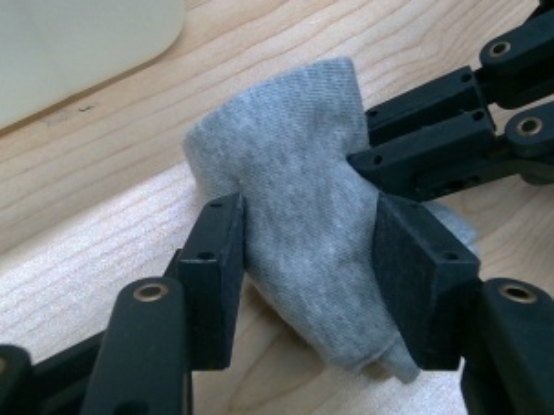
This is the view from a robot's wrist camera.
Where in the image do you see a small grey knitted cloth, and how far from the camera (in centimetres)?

(300,233), 13 centimetres

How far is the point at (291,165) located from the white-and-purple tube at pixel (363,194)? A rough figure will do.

I don't see any white-and-purple tube in this image.

